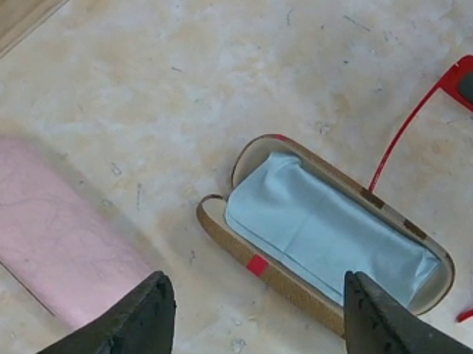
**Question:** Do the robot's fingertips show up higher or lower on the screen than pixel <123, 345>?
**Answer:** higher

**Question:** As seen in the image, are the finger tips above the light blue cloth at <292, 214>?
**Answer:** no

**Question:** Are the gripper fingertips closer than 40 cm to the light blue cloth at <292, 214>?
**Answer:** yes

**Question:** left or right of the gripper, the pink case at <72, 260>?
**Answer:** left

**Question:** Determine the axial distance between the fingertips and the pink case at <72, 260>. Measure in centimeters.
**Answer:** 10.8 cm

